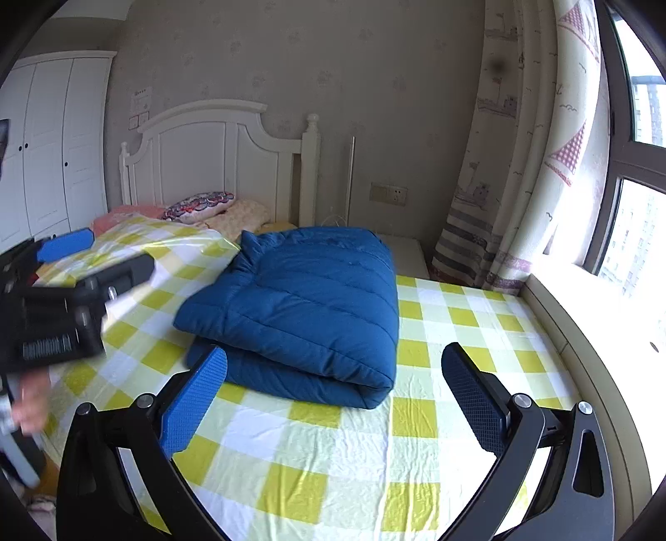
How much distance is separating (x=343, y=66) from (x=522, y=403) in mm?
1334

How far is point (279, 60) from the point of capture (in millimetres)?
920

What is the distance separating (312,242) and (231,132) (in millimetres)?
1042

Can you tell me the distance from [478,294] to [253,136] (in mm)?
1181

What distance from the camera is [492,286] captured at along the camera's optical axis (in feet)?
1.793

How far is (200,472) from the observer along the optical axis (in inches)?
6.73

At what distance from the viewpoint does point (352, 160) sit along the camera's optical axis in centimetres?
109.2

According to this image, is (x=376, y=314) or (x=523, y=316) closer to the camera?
(x=376, y=314)

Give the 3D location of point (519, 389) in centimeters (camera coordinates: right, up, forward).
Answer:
(26.7, -16.1, 27.3)

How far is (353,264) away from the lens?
0.390 metres

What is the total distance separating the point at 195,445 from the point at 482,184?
101.8cm

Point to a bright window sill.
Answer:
(591, 316)

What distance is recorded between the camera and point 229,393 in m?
0.266

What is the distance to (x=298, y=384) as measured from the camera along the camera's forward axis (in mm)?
259

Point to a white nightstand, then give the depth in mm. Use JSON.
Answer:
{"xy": [408, 250], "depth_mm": 1100}

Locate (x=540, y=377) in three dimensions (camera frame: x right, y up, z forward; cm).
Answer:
(33.2, -16.1, 29.0)

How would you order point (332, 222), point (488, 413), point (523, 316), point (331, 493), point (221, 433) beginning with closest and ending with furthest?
point (488, 413) < point (331, 493) < point (221, 433) < point (523, 316) < point (332, 222)

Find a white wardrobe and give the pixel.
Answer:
[54,146]

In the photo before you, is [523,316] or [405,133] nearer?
[523,316]

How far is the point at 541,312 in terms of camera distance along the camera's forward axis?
1.393 feet
